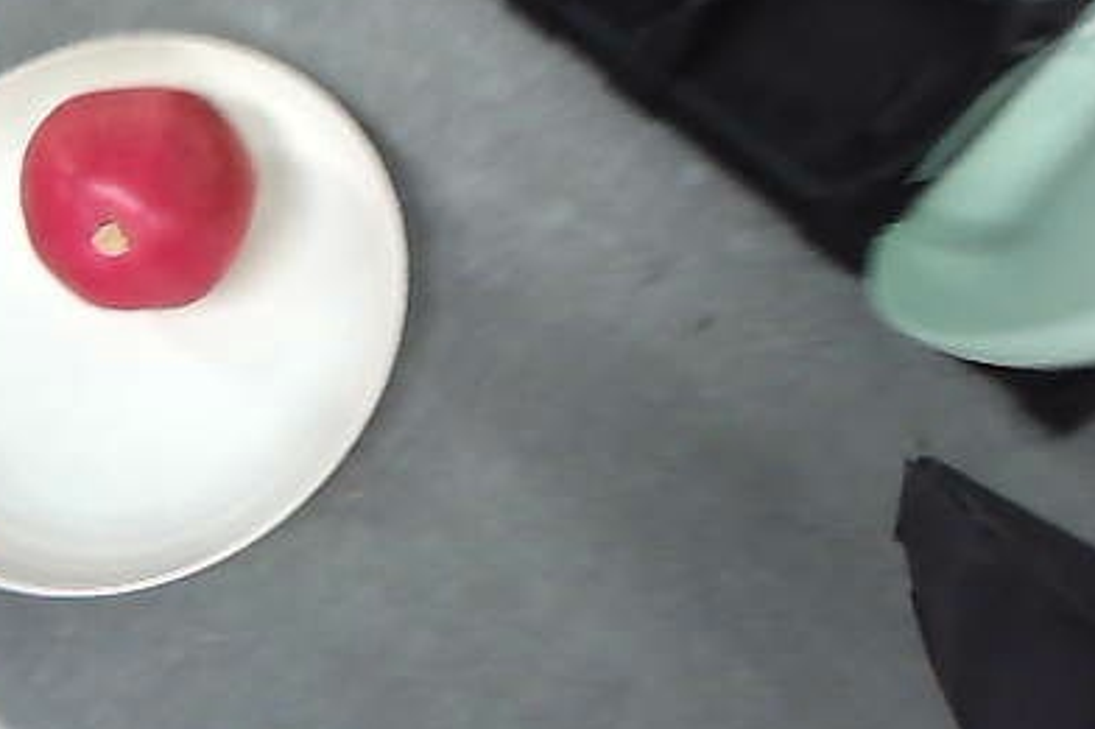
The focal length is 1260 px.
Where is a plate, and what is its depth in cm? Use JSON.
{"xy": [216, 431], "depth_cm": 44.0}
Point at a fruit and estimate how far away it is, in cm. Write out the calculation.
Pixel: (135, 199)
Endpoints: (20, 198), (252, 198)
Apparent span = 252 - 20 = 232 px
Real span ≈ 7.4 cm
Distance from the camera = focal length × real span / apparent span = 1260 × 7.4 / 232 = 40.2 cm
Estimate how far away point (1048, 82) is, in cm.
43.5
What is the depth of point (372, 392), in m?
0.433
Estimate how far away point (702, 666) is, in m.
0.401
